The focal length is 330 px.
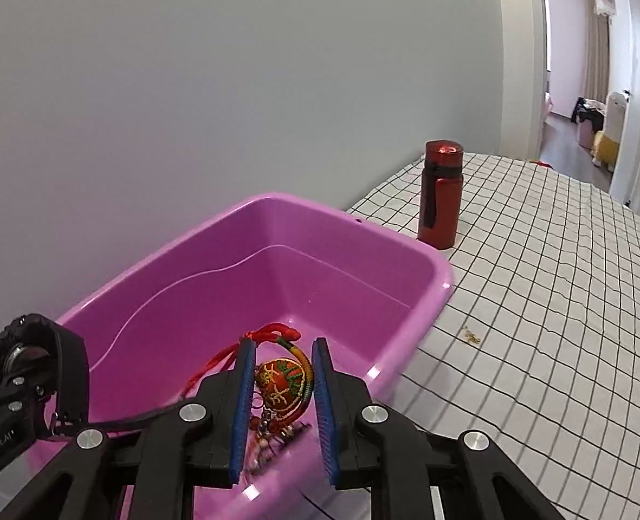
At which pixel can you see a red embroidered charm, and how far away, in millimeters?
(283, 384), 113 millimeters

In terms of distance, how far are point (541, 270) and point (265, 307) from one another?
1.578 feet

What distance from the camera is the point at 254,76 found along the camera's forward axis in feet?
1.379

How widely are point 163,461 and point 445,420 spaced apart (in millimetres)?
359

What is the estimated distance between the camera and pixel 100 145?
0.975 feet

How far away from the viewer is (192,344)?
368 millimetres

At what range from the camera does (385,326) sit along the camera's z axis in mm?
345

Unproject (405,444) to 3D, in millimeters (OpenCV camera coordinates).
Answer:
(20, 41, 65)

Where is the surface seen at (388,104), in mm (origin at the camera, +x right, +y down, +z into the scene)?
(163, -354, 696)

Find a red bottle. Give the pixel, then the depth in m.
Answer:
[440,197], 0.511 m

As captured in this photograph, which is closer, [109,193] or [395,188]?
[109,193]

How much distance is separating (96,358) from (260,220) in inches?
9.52

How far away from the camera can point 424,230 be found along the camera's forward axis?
569mm

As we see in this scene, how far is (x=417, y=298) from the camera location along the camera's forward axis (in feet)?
0.975

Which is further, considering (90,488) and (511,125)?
(511,125)

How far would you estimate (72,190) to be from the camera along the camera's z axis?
28.9 cm

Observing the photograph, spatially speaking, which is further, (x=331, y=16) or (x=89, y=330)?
(x=331, y=16)

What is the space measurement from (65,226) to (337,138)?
1.595ft

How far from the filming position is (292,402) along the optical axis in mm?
113

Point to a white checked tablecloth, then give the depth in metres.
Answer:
(551,338), 0.394 metres

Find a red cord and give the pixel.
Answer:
(227, 353)
